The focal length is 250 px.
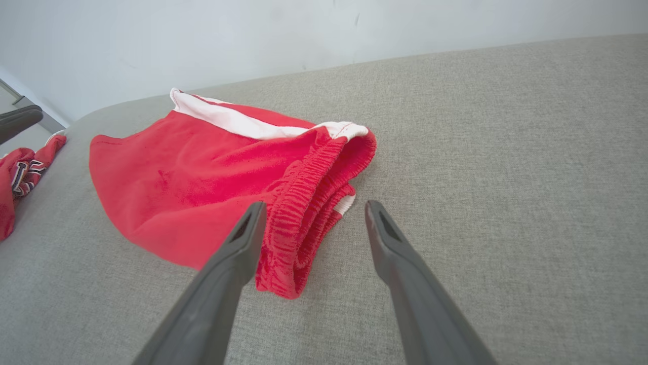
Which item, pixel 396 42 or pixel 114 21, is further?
pixel 114 21

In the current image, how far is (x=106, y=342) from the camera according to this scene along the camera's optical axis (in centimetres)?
16.7

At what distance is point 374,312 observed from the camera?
5.32 inches

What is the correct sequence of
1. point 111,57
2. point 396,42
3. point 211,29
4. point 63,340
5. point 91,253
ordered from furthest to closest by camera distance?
1. point 111,57
2. point 211,29
3. point 396,42
4. point 91,253
5. point 63,340

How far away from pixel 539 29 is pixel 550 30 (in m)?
0.015

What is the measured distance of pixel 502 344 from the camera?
4.49 inches

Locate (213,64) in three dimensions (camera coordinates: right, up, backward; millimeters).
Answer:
(-238, 254, -536)

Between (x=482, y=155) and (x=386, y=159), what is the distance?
6.7cm

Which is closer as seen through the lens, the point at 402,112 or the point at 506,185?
the point at 506,185

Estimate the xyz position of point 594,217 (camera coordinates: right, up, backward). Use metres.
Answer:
(0.155, -0.021, -0.133)

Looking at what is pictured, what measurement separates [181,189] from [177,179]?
0.016m

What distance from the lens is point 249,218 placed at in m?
0.093

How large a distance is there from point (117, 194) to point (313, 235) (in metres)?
0.198

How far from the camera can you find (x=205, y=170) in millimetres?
228

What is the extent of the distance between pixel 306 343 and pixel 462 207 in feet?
0.405

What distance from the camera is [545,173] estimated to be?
155 millimetres

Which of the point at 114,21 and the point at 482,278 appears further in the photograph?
the point at 114,21

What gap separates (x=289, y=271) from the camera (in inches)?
5.09

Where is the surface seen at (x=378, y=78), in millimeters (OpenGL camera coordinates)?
(62, 113, -273)

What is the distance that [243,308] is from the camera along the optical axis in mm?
154

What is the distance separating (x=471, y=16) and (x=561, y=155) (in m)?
0.320

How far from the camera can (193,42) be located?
1.650 ft

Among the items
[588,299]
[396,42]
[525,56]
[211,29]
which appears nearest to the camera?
[588,299]
